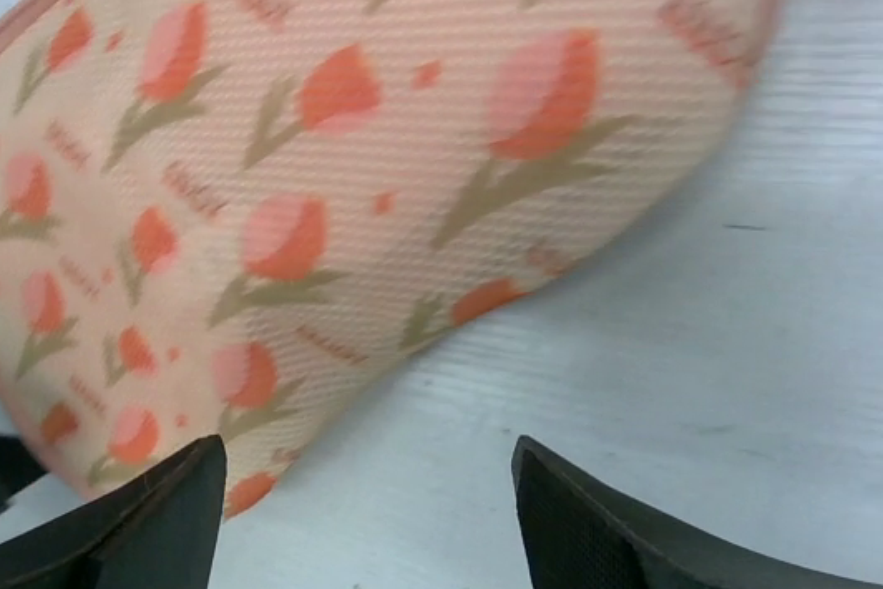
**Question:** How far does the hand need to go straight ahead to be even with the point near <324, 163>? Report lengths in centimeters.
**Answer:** 6.8

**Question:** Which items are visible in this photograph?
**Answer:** A flexible, textured item with a floral print, a pale surface, and two dark gripper fingers are visible.

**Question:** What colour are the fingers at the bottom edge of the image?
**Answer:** Black or dark grey

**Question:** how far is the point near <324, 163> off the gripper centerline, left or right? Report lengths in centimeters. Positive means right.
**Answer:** -1.1

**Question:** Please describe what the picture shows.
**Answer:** The picture shows a curved, textured item printed with tulips above a pale, lightly marked surface, with two gripper fingers extending into view from below.

